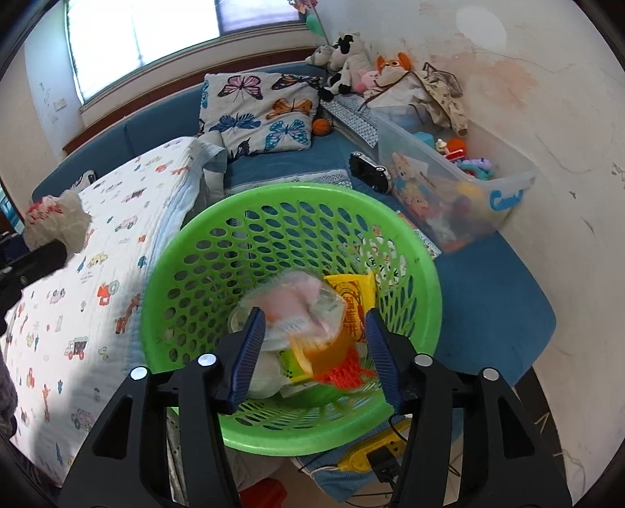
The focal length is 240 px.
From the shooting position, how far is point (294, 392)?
0.307 meters

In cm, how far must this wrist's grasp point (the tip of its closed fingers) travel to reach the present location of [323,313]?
13.7

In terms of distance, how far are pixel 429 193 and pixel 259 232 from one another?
42.2cm

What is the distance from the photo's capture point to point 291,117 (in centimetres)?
97.9

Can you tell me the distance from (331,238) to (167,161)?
0.366 meters

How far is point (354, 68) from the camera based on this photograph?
2.791 feet

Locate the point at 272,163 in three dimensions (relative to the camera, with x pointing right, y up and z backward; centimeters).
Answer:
(-17.0, 35.7, -91.7)

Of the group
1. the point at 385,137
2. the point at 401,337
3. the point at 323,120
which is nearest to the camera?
the point at 401,337

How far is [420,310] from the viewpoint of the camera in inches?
6.90

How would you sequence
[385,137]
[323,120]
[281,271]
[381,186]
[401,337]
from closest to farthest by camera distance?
1. [401,337]
2. [281,271]
3. [385,137]
4. [381,186]
5. [323,120]

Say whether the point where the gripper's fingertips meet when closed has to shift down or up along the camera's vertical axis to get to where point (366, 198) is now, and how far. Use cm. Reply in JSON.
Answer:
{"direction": "up", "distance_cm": 9.3}

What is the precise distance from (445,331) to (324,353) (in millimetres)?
336

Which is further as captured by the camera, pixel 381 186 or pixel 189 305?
pixel 381 186

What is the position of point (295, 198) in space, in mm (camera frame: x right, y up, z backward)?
(-23, 63, -277)

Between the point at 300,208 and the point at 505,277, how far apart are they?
1.870ft

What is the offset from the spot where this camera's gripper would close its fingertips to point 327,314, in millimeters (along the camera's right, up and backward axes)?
(13, -33, -132)

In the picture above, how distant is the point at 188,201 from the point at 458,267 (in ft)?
1.938

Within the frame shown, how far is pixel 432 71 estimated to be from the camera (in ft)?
1.808

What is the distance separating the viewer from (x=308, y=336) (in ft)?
0.781

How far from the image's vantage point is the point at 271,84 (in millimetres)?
930

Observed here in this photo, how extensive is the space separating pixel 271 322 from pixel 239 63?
1.539m

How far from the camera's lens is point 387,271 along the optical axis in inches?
9.90

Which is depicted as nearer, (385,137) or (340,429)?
(340,429)

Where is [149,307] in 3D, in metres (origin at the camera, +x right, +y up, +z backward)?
(-0.154, -0.052, -0.182)

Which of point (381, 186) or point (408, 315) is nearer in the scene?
point (408, 315)

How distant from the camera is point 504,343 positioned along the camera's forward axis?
38.4 cm

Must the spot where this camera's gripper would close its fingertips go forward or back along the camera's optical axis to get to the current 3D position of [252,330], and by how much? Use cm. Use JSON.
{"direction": "back", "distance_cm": 3.0}
